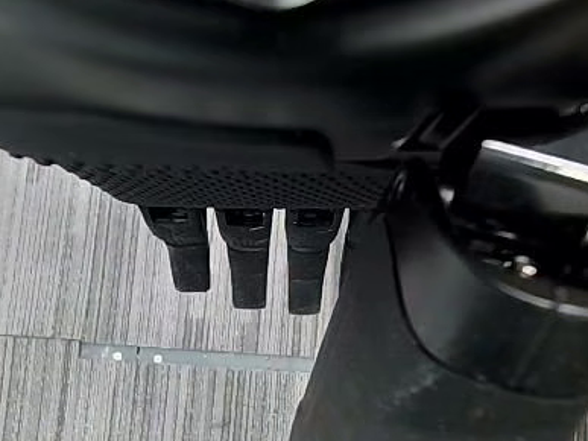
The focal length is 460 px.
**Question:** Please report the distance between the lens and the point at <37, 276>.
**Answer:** 59.8 centimetres

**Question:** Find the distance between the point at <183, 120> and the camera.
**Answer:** 5.4 centimetres

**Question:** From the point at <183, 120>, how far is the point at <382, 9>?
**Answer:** 2.4 centimetres

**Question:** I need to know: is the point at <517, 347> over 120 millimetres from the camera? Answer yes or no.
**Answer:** no

